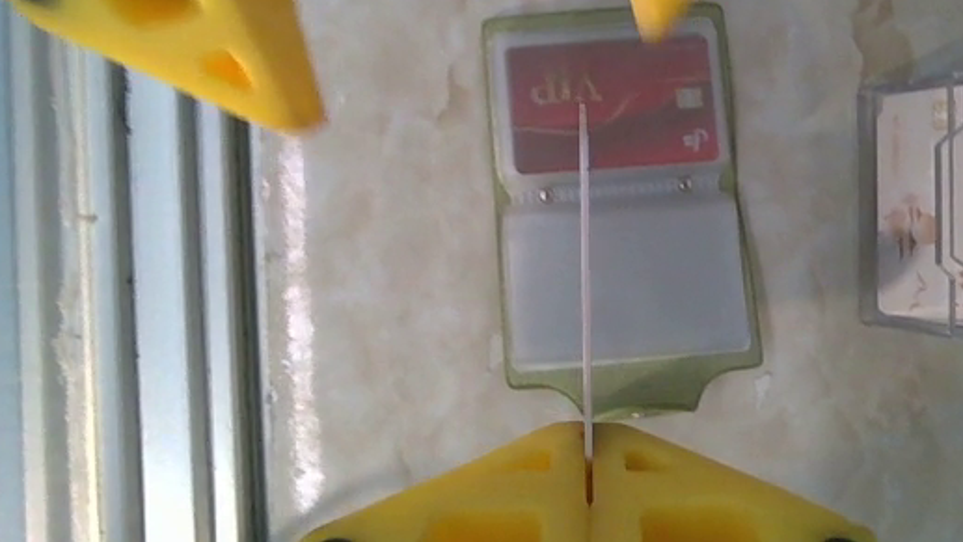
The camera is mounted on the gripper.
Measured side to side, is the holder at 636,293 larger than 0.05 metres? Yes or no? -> Yes.
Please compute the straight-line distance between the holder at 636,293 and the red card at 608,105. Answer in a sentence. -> The direct distance between the holder at 636,293 and the red card at 608,105 works out to 0.079 metres.
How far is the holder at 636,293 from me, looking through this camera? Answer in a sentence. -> The depth of the holder at 636,293 is 0.301 metres.
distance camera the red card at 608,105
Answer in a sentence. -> As far as I can tell, the red card at 608,105 is 0.308 metres from the camera.
